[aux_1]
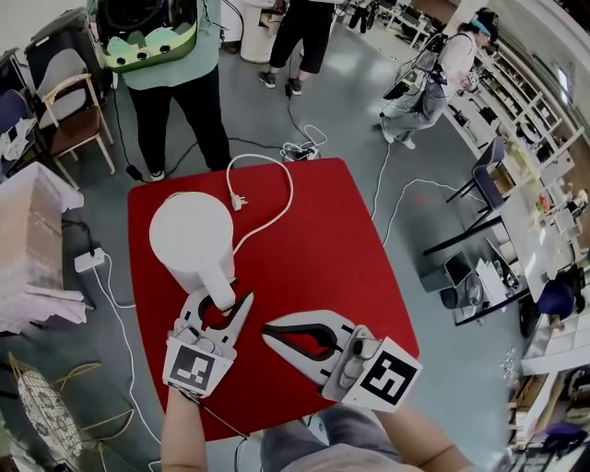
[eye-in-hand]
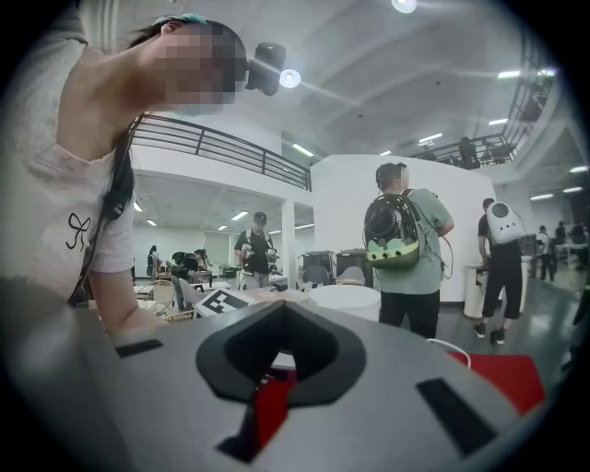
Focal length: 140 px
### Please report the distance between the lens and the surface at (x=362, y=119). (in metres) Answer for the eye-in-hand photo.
3.27 metres

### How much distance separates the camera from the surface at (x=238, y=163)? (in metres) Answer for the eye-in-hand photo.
2.63 metres

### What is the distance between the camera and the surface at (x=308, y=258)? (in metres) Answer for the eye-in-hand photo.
2.59 metres

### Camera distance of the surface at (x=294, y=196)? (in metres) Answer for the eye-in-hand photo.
3.23 metres

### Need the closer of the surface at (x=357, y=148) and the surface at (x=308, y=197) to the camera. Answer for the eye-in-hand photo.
the surface at (x=308, y=197)

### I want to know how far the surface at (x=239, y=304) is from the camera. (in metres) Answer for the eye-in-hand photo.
0.16 metres

